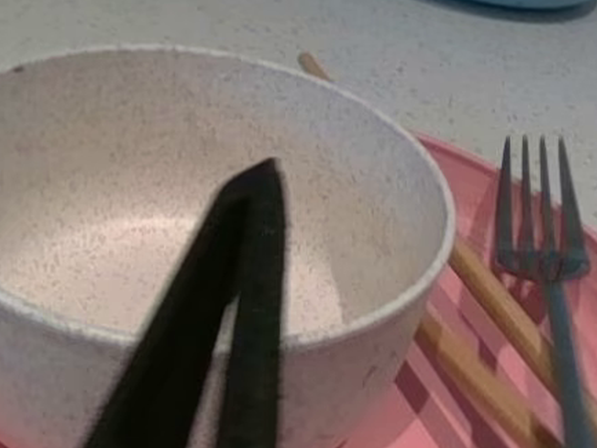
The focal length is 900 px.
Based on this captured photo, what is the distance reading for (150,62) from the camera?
0.793 ft

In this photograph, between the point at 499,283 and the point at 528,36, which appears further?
the point at 528,36

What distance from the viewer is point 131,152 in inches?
9.84

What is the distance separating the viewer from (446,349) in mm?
226

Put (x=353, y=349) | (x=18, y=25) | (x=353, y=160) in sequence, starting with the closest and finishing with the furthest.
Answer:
(x=353, y=349) → (x=353, y=160) → (x=18, y=25)

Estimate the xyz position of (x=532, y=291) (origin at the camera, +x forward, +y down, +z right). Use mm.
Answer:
(254, 20, 68)

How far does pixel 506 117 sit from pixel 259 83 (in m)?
0.166

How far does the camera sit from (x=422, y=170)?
0.735 ft

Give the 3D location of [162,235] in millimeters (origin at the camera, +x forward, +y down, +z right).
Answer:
(255, 3, -38)

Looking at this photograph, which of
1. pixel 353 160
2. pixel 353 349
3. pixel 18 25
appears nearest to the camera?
pixel 353 349

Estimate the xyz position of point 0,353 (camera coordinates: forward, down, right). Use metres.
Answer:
(0.167, 0.023, -0.053)

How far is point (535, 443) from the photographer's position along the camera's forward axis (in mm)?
211

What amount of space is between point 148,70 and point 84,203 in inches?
1.54

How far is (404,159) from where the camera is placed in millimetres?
230

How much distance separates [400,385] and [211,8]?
0.793ft

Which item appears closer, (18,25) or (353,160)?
(353,160)

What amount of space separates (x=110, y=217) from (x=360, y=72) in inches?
6.74

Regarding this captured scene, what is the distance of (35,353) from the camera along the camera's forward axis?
6.41 inches

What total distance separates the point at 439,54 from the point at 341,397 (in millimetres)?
275

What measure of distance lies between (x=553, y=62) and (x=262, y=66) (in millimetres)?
241

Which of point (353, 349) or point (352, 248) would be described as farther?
point (352, 248)

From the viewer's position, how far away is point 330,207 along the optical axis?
250 mm

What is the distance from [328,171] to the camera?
0.248 meters
